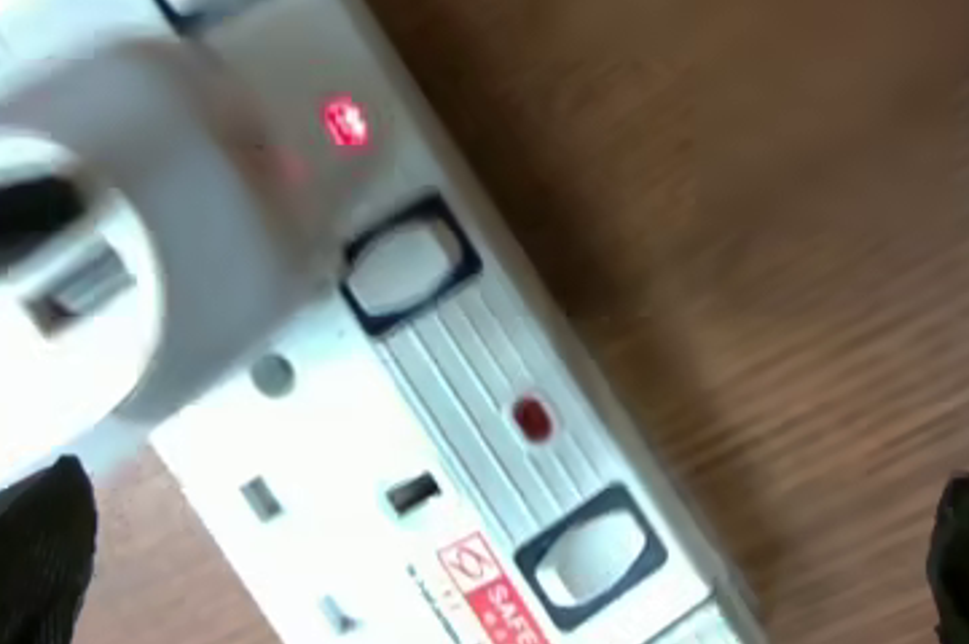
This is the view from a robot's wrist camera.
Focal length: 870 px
Prompt: Quick one: lateral offset from the jaws to the white plug at pixel [68, 320] (mm)?
Response: 53 mm to the left

Prompt: The red lamp at pixel [344, 122], left of the hand or right of it?
Response: left

Prompt: The rocker at pixel [403, 261] — how far ahead of the fingertips along the approach axis (mm)?
Response: 44 mm

Prompt: Along the gripper's forward direction, how far do the fingertips have left to the white plug at pixel [68, 320] (mm)?
Response: 15 mm

